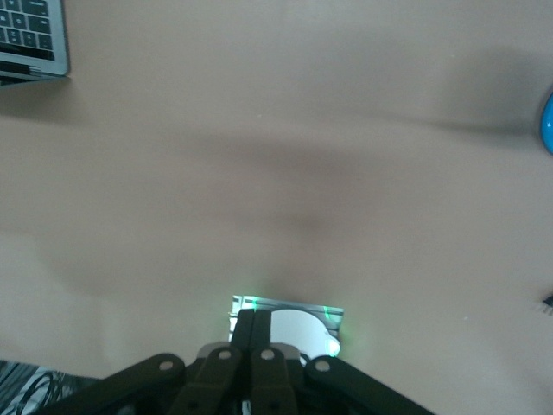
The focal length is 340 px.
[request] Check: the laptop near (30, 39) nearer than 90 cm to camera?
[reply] Yep.
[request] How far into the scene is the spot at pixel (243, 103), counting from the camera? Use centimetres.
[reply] Depth: 44.6 cm.
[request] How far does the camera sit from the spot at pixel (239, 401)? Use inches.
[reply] The depth is 4.6 in.
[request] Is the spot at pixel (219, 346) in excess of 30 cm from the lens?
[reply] Nope.
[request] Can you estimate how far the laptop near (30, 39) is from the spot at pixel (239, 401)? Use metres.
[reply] Somewhere around 0.501 m.
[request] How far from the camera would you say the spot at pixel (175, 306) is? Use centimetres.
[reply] It's about 59.9 cm away.
